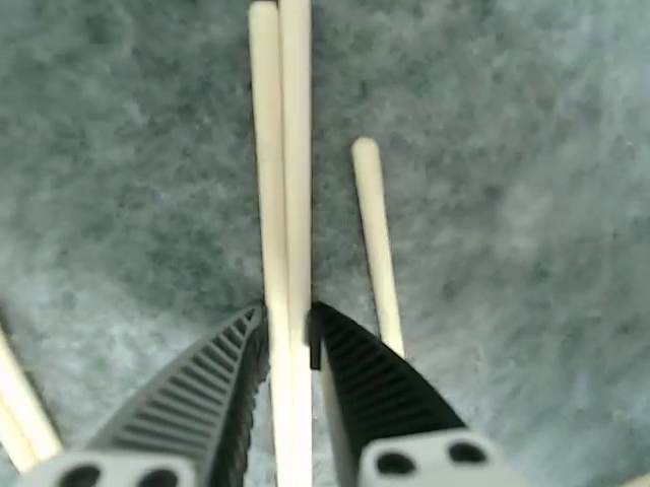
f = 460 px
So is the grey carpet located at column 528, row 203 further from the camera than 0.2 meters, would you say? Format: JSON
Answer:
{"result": false}
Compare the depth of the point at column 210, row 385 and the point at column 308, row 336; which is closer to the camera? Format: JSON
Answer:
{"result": "point at column 210, row 385"}
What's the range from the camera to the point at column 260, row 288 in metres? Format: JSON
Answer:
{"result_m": 0.136}
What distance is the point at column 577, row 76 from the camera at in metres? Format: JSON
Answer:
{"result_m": 0.127}
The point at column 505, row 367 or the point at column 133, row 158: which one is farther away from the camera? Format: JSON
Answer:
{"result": "point at column 505, row 367"}
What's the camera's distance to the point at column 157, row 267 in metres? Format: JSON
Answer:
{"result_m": 0.127}
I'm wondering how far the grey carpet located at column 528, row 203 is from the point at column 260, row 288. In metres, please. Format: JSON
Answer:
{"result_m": 0.086}
